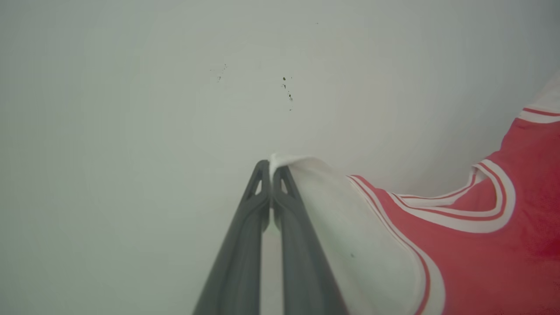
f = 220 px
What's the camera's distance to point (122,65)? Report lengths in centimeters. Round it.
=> approx. 36cm
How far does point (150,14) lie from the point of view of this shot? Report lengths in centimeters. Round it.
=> approx. 33cm
